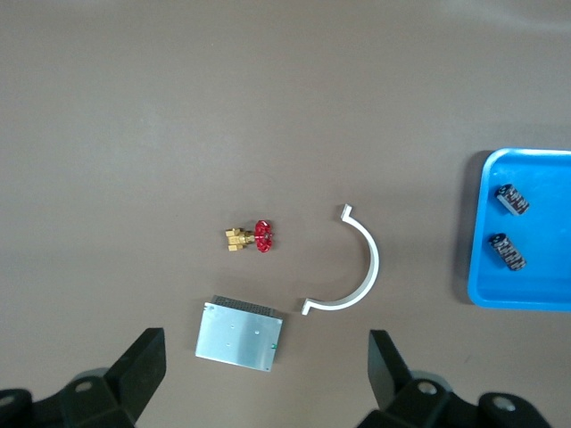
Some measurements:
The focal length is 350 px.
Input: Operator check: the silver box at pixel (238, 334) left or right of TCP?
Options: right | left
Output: left
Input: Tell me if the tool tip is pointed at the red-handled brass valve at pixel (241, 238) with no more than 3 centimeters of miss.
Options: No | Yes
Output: No
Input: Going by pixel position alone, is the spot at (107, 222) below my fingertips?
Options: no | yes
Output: no
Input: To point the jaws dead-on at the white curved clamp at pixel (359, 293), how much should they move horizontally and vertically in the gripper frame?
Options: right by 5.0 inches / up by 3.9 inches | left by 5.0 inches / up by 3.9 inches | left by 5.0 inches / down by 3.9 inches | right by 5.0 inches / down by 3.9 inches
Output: right by 5.0 inches / down by 3.9 inches
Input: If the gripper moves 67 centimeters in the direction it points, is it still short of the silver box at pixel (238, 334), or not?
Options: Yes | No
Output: No
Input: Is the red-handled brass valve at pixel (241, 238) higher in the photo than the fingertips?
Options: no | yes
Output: yes
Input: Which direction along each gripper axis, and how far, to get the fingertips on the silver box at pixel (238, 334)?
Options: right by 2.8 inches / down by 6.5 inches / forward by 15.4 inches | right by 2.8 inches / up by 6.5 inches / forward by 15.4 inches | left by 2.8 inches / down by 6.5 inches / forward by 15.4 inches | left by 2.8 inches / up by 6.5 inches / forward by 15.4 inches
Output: left by 2.8 inches / down by 6.5 inches / forward by 15.4 inches
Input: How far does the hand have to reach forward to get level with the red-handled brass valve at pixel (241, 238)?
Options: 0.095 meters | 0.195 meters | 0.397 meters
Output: 0.397 meters
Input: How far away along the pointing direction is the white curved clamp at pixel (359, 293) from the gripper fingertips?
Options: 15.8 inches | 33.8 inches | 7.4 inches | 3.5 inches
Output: 15.8 inches
